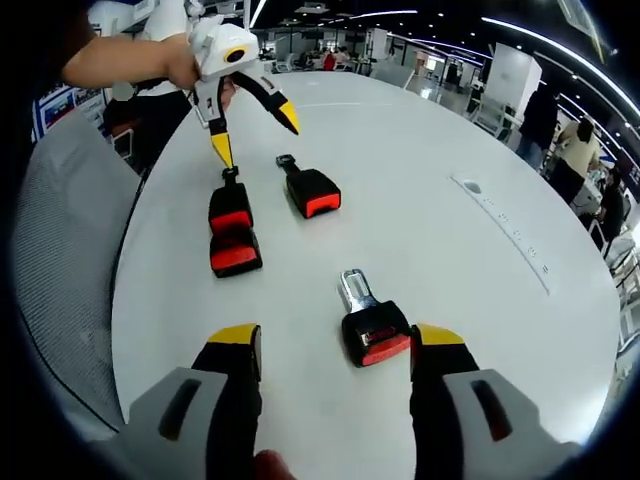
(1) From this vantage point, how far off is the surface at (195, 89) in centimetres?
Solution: 18.2
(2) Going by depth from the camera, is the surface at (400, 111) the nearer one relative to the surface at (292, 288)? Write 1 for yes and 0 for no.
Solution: 0
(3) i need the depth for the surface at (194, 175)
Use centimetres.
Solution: 31.6
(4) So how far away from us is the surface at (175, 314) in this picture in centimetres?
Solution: 16.2
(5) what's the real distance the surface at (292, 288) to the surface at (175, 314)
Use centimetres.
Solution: 12.6
